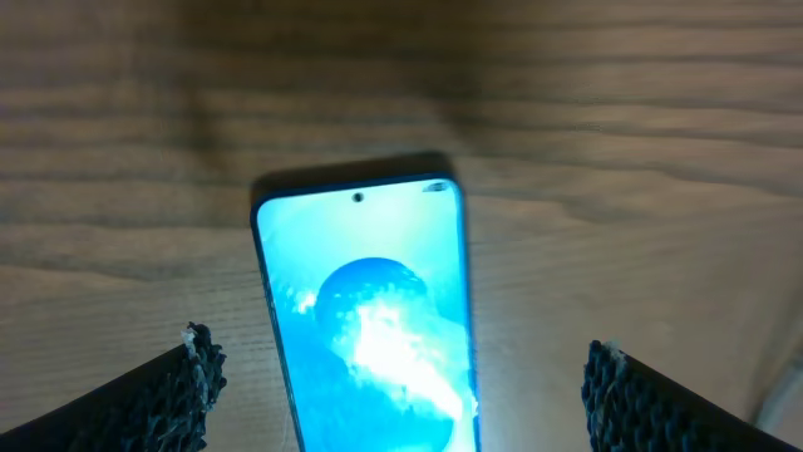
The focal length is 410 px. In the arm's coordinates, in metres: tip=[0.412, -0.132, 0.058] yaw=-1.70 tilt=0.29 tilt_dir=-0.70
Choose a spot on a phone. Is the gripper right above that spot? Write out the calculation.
Phone: pixel (360, 240)
Spot straight below the gripper: (378, 286)
Error right in the image ≈ -0.005 m
Error up in the image ≈ 0.018 m
Image right, in the arm's axes = (cos(yaw), sin(yaw)) = (cos(-1.70), sin(-1.70)) = (-0.129, -0.992)
Image up, in the arm's axes = (-sin(yaw), cos(yaw)) = (0.992, -0.129)
Move = error right × image right + error up × image up = -0.005 × (-0.129, -0.992) + 0.018 × (0.992, -0.129) = (0.019, 0.003) m
Goal = tip + move = (0.412, -0.132) + (0.019, 0.003) = (0.431, -0.129) m
Distance to move = √(0.019² + 0.003²) = 0.019 m
Lined up (within 0.02 m)? 0.019 < 0.02, so yes
